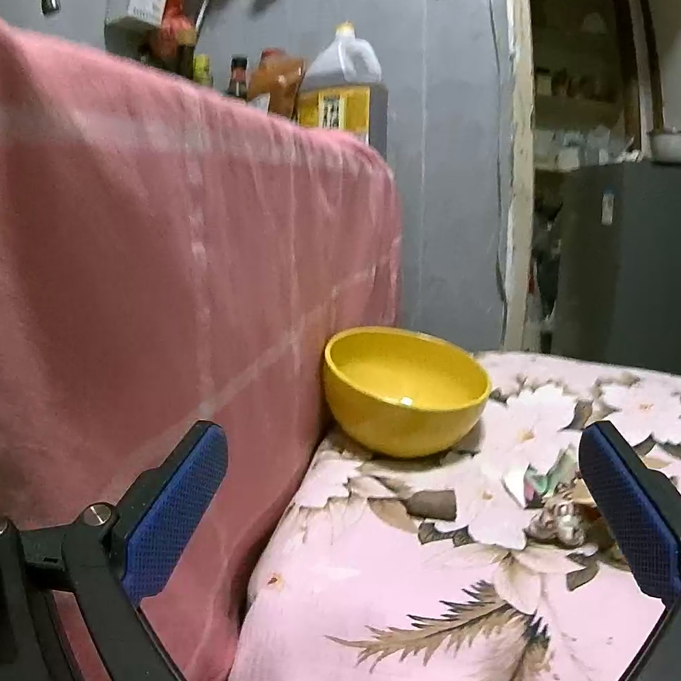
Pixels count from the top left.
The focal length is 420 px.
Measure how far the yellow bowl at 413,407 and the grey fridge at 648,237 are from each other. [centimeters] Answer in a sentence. The grey fridge at 648,237 lies at a distance from the yellow bowl at 413,407 of about 104.5 cm.
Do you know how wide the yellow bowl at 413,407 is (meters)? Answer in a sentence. The yellow bowl at 413,407 is approximately 0.117 m in width.
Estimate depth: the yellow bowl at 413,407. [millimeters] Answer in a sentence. In camera coordinates, the yellow bowl at 413,407 has a depth of 270 mm.
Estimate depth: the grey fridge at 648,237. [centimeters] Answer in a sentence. The camera is separated from the grey fridge at 648,237 by 101.4 cm.
